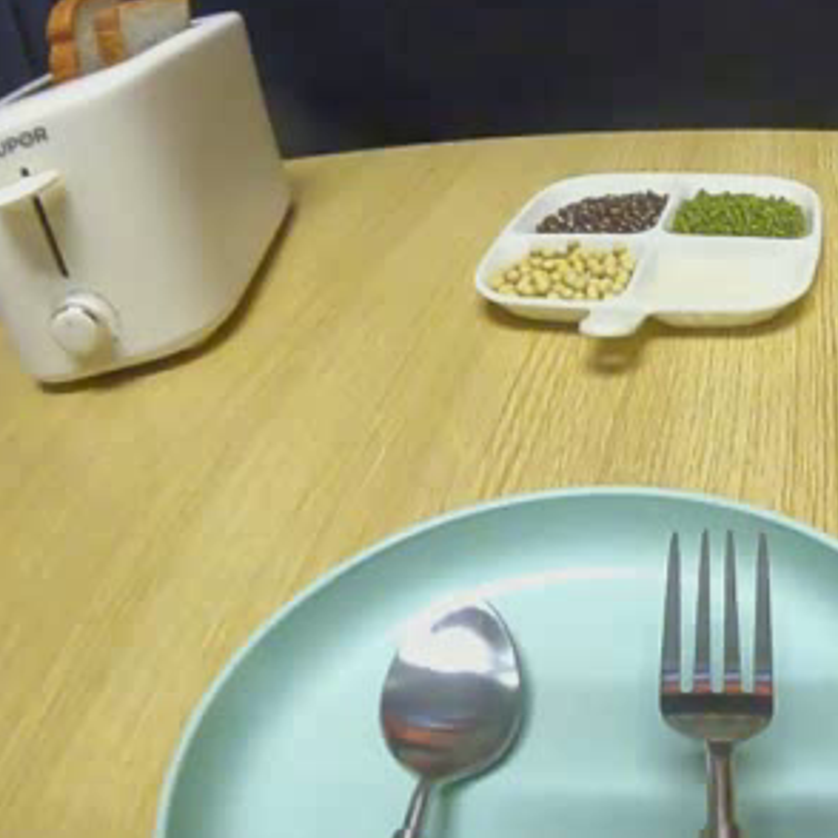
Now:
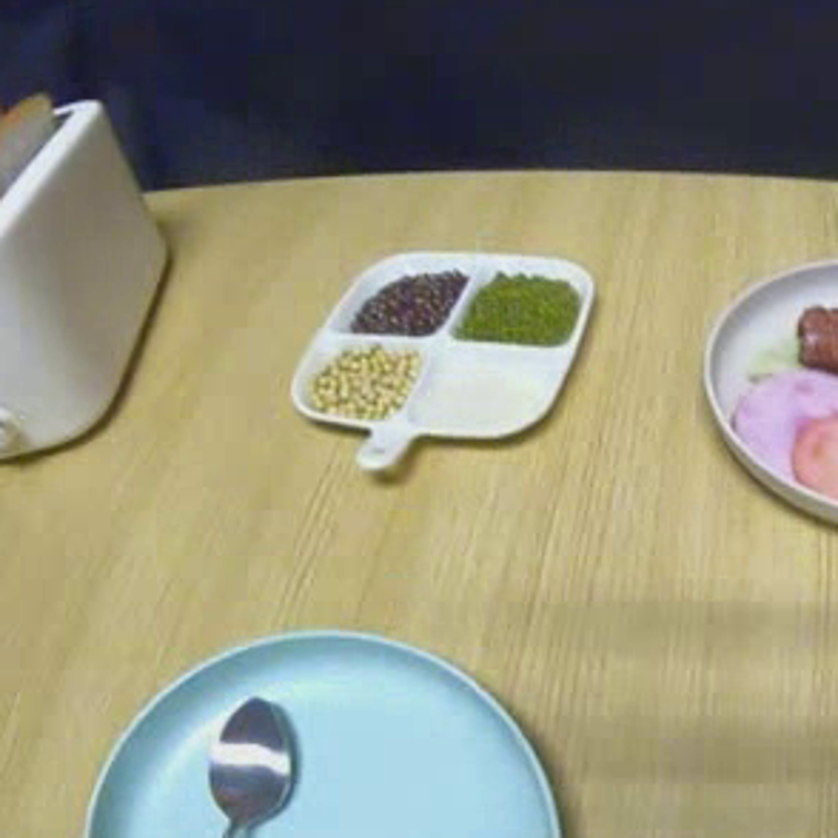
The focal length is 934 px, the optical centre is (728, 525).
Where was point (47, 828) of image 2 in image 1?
[103, 786]
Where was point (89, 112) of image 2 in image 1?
[224, 20]
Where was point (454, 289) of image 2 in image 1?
[652, 203]
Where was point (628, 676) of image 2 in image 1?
out of view
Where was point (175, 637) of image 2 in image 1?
[319, 545]
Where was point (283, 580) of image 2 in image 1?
[481, 471]
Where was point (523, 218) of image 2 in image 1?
[704, 155]
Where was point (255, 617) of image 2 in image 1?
[441, 513]
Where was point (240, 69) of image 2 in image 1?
[363, 42]
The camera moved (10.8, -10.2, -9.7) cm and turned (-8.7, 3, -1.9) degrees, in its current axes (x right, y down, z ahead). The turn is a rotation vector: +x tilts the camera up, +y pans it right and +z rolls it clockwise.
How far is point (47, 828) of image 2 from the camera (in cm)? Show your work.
Match in image 1: (103, 786)
Lens distortion: too large to triangulate
Depth by eye ≈ 31.1 cm
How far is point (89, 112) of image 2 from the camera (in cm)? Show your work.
Match in image 1: (224, 20)
Lens distortion: too large to triangulate
Depth by eye ≈ 42.3 cm
